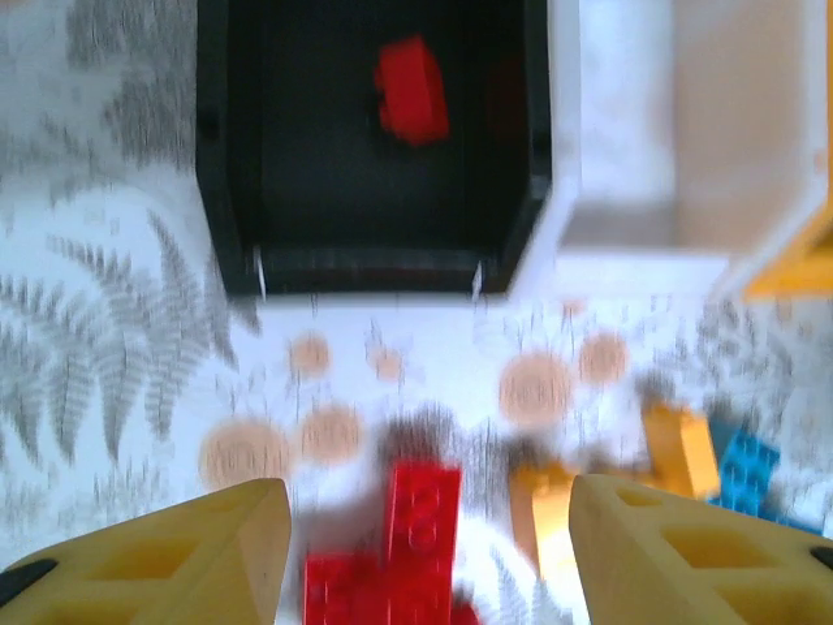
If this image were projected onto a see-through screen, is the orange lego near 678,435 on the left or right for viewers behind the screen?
left
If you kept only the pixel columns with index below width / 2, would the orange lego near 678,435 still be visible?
no
